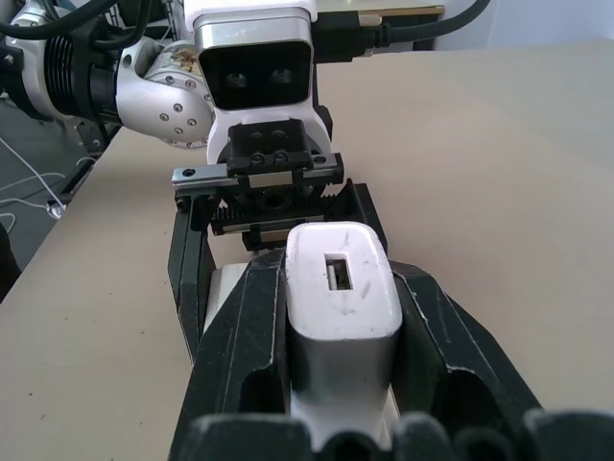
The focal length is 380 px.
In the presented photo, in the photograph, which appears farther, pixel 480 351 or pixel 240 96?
pixel 240 96

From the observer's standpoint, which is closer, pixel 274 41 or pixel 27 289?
pixel 274 41

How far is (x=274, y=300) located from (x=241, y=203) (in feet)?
0.325

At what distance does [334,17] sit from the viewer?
15.7 centimetres

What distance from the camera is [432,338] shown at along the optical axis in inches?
2.50

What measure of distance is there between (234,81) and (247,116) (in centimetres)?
2.5

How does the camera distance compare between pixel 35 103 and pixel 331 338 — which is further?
pixel 35 103

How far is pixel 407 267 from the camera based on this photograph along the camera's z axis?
0.087m

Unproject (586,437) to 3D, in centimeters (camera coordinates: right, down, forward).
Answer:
(3.4, 2.5, 4.5)

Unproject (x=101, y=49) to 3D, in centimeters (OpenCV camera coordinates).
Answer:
(-11.9, -10.8, 22.6)

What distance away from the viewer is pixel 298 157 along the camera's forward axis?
0.149m

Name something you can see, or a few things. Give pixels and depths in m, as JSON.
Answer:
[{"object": "white charger", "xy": [338, 288], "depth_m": 0.078}]

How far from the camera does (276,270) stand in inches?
3.19

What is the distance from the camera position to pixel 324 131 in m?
0.189

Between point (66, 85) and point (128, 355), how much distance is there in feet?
0.562

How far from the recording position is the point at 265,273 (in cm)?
8.0

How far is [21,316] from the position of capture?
207 mm

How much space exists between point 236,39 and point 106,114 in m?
0.158
